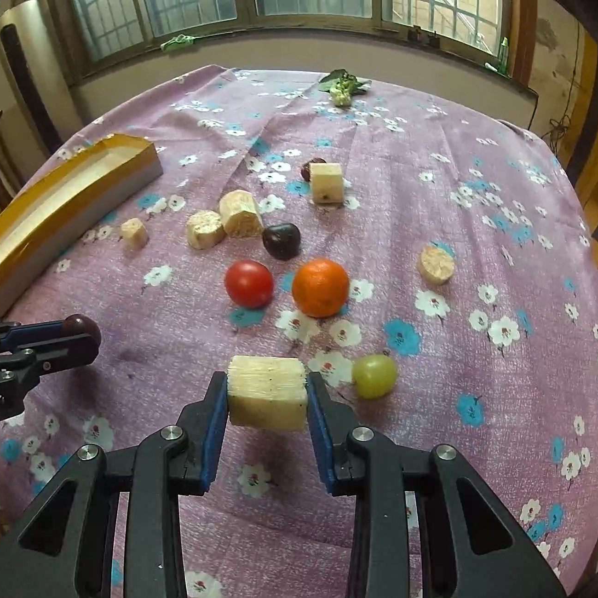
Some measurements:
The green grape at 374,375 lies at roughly 0.139 metres from the camera.
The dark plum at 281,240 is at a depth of 0.194 metres.
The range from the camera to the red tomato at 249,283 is 0.172 metres.
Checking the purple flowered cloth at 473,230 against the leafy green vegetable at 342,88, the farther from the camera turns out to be the leafy green vegetable.
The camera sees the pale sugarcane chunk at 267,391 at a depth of 0.113 metres.
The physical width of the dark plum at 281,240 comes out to 0.027 metres.
